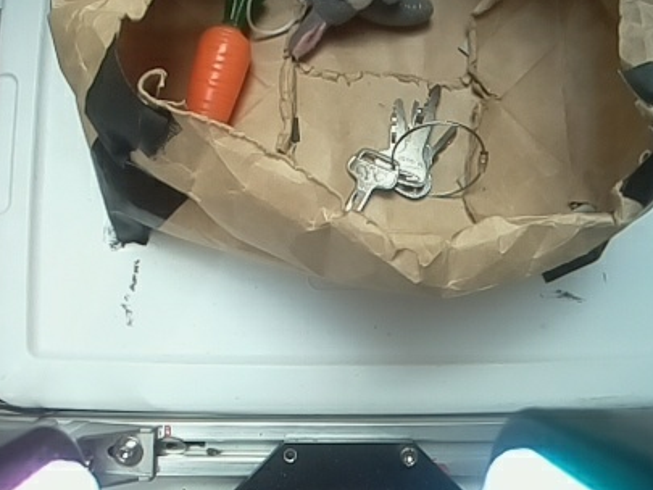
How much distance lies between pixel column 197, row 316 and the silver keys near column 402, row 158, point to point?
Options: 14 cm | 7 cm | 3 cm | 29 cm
14 cm
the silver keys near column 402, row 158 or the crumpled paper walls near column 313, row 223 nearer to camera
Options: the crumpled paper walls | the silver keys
the crumpled paper walls
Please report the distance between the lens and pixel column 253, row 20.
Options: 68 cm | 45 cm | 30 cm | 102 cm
30 cm
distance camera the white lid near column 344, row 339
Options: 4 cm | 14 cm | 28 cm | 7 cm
28 cm
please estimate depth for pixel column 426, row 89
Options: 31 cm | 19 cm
31 cm
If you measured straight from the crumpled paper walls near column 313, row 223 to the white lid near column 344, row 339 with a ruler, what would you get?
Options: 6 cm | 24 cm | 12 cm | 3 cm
12 cm
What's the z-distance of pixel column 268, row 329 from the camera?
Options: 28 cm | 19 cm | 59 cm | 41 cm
28 cm
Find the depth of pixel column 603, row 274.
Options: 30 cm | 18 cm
30 cm
